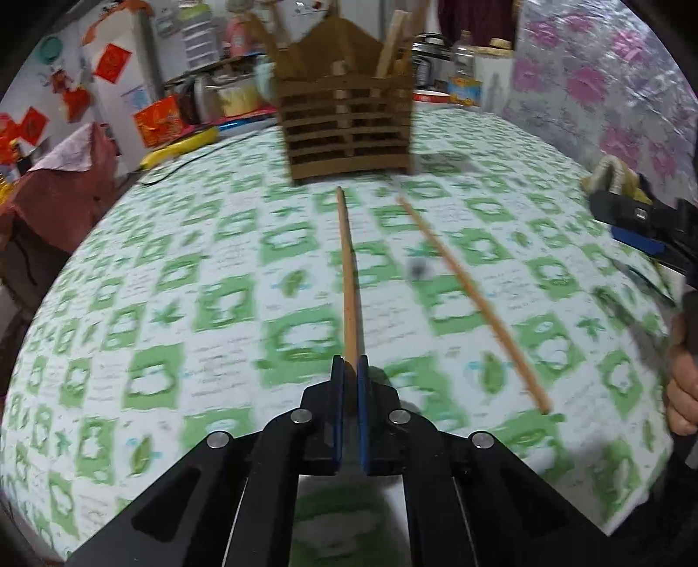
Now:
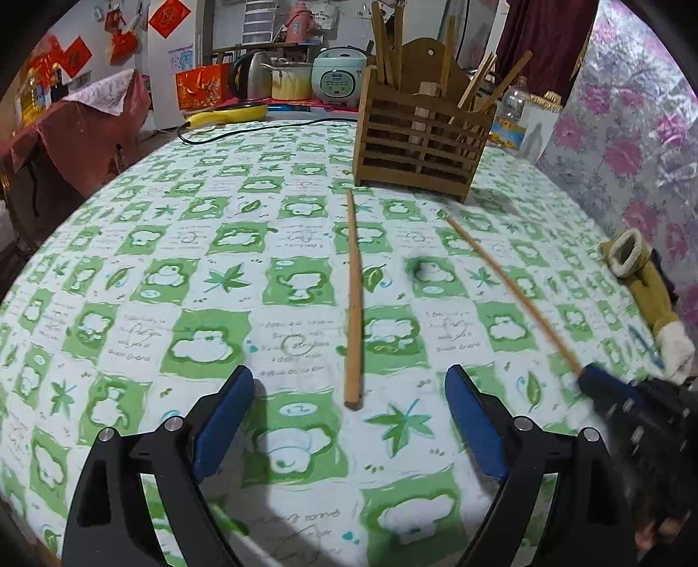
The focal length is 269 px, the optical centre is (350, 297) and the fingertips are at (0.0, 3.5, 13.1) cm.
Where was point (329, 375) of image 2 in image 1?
[247, 390]
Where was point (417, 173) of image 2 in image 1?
[350, 157]
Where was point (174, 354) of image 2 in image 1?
[130, 391]
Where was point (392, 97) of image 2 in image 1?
[301, 89]
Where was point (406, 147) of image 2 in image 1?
[331, 134]
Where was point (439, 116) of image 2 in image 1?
[357, 92]
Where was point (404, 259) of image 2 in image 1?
[331, 253]
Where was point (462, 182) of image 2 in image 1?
[401, 153]
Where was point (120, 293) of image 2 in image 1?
[93, 347]
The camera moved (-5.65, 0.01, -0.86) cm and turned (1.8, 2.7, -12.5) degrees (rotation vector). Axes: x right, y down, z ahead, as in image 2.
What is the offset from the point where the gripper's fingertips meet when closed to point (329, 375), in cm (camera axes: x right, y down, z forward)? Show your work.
Same point in image 1: (247, 390)
Lens distortion: too large to triangulate
Depth ≈ 12.4 cm
Right of the camera = (x − centre x) × depth / focal length = (329 − 350) × 12.4 / 269 = -1.0 cm
Down from the camera = (y − centre y) × depth / focal length = (375 − 297) × 12.4 / 269 = 3.6 cm
From the fingertips = (right, down, depth) − fingertips = (-1.0, 3.6, 12.4) − (0.0, 3.5, 13.1) = (-1.0, 0.1, -0.7) cm
Between the fingers? yes
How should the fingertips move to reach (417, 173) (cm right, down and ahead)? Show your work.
Same point in image 1: (350, 157)
Lens distortion: too large to triangulate
Depth ≈ 27.3 cm
Right of the camera ≈ 7.6 cm
Down from the camera ≈ -13.9 cm
From the fingertips = (right, down, depth) − fingertips = (7.6, -13.9, 27.3) − (0.0, 3.5, 13.1) = (7.6, -17.4, 14.2) cm
Between the fingers? no
